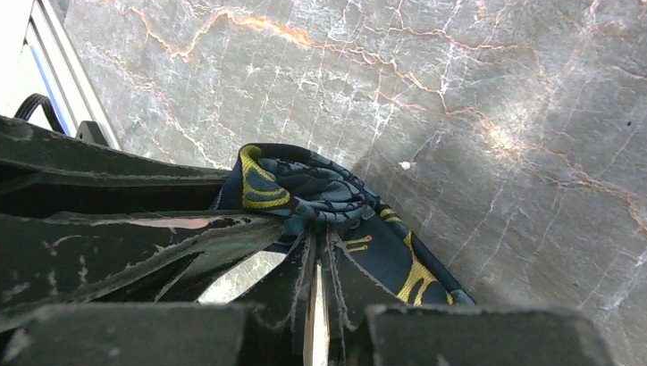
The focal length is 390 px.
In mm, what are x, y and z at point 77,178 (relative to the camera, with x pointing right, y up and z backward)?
(-52, 1, -81)

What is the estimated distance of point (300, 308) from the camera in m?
0.076

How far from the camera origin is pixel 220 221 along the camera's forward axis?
0.106 meters

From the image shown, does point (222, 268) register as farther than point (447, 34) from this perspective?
No

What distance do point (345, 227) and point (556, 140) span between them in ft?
0.249

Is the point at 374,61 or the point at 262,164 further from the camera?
the point at 374,61

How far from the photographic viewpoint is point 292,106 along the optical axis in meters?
0.195

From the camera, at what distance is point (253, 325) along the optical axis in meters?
0.035

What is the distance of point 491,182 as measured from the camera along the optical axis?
0.137m

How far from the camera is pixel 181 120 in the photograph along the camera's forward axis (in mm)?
256

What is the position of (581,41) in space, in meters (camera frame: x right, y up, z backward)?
(0.080, 0.044, -0.121)

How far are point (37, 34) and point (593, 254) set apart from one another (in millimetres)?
540

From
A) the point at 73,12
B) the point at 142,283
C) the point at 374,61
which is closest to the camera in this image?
the point at 142,283

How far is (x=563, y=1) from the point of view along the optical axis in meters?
0.124

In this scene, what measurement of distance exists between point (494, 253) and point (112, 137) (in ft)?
1.000

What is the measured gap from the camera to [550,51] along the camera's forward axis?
0.126 meters

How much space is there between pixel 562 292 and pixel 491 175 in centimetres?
4.4

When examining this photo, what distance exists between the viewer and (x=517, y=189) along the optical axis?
13.1 centimetres

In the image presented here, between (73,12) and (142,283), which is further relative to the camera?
(73,12)

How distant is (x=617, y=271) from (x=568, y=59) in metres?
0.067

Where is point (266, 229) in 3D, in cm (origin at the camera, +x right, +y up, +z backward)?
(-1.8, -1.5, -12.4)

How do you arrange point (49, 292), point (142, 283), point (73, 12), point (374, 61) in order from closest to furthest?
point (49, 292)
point (142, 283)
point (374, 61)
point (73, 12)

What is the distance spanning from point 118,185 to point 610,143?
13.7 centimetres
